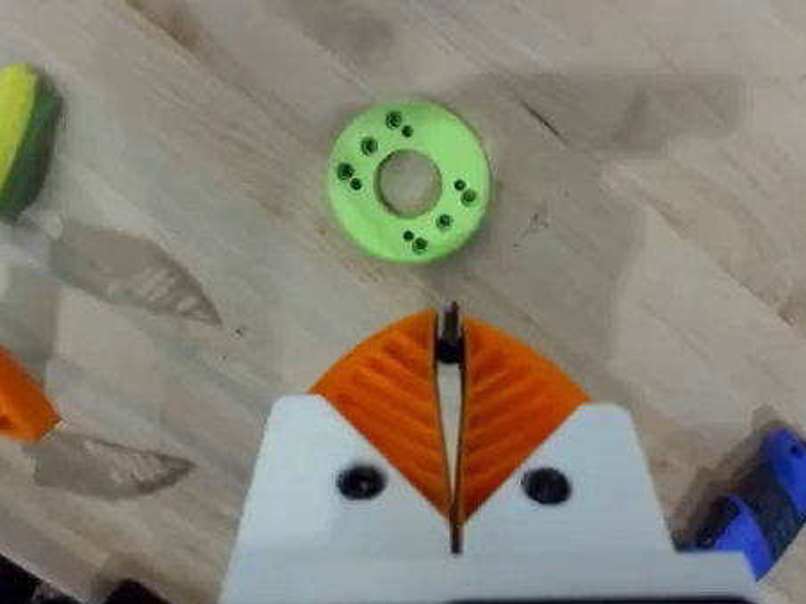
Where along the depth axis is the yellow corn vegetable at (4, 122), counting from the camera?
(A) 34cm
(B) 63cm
(A)
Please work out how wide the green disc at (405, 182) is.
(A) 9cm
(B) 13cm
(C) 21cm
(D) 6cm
(A)
